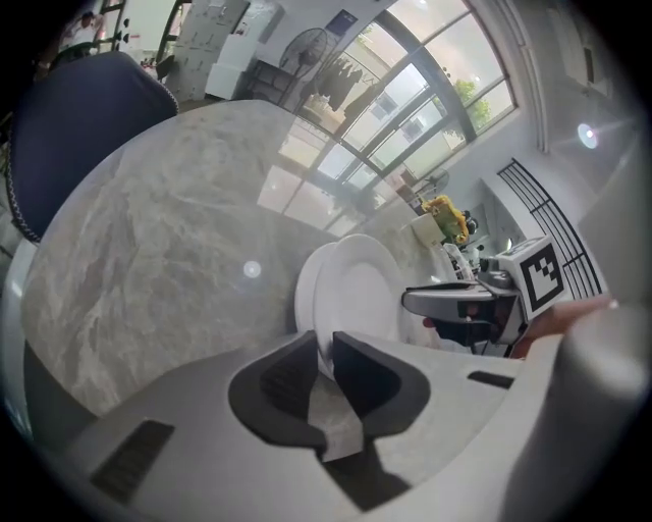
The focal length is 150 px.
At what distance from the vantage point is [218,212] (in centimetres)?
12.5

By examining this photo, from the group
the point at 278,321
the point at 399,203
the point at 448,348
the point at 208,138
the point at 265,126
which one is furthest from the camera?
the point at 399,203

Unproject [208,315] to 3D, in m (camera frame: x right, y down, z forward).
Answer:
(-0.081, 0.042, 0.090)

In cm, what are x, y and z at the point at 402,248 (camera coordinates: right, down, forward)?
(18.9, -1.9, 33.6)

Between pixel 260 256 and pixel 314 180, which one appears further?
pixel 314 180

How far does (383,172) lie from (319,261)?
14.920 feet

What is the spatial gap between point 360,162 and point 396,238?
0.313 m

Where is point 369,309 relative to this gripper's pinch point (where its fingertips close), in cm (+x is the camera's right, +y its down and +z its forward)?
(4.0, 0.1, 3.8)

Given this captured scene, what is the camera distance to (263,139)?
0.710ft

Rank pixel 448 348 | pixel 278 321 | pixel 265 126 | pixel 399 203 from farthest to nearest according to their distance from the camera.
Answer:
pixel 399 203 > pixel 448 348 > pixel 265 126 > pixel 278 321

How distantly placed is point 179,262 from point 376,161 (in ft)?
14.542

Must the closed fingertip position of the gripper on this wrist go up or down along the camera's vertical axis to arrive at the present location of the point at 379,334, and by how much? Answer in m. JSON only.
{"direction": "down", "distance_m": 0.028}

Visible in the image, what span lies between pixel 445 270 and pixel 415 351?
0.678 m

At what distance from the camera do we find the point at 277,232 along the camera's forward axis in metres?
0.155

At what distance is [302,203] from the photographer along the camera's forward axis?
0.648ft

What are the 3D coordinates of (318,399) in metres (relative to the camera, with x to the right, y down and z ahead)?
(-0.004, 0.124, 0.104)

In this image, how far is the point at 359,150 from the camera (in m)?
3.250

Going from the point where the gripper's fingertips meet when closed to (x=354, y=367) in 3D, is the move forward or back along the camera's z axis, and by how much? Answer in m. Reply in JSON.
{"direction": "back", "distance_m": 0.031}

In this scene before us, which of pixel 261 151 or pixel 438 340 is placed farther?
pixel 438 340

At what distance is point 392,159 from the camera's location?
11.029ft

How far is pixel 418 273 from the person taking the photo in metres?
0.329

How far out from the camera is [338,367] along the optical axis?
3.64 inches

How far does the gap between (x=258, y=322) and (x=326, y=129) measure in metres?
3.947

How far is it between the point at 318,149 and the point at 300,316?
14.30 inches

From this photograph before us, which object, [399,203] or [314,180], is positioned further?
[399,203]

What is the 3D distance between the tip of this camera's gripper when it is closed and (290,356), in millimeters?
45

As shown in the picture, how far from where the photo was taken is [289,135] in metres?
0.277
